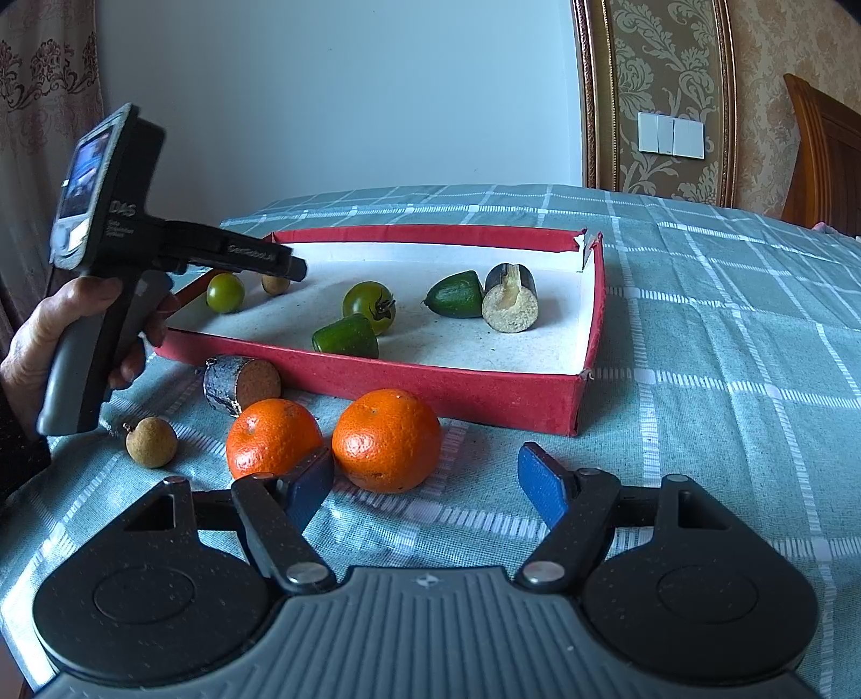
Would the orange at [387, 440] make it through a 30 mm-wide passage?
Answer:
no
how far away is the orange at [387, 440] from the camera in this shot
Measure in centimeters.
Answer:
14.3 cm
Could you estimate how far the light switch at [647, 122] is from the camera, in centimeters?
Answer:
64.8 cm
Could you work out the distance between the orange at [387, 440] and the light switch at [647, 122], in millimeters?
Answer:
872 mm
